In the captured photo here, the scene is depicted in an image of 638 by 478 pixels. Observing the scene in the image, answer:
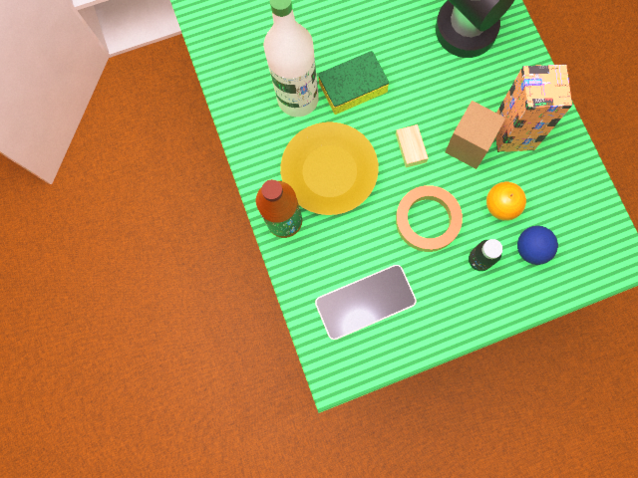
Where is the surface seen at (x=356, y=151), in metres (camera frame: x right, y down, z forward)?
(0.067, -0.156, 1.086)

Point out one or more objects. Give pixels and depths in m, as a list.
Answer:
- bottle (485, 254): 0.951 m
- box (533, 107): 0.897 m
- plate (330, 167): 1.087 m
- block (411, 145): 1.069 m

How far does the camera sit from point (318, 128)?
42.82 inches

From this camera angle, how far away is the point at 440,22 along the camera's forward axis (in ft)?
3.628

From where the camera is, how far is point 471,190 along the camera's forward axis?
1.070m

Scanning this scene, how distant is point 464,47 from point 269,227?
48.4 centimetres

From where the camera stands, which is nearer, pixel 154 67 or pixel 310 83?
pixel 310 83

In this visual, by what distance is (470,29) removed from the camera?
42.26 inches

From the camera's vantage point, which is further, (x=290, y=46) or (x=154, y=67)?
(x=154, y=67)

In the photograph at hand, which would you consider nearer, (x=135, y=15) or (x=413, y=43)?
(x=413, y=43)

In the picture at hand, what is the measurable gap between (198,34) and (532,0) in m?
1.270

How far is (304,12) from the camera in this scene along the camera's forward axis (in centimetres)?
116.0

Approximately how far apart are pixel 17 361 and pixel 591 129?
5.982 feet

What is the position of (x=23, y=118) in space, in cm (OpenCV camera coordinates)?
(-77.3, -31.8, 164.8)

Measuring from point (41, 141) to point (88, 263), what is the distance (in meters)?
0.364

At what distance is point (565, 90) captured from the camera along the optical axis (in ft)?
2.953

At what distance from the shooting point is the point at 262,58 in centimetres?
114.3

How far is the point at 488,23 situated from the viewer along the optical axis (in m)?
1.027
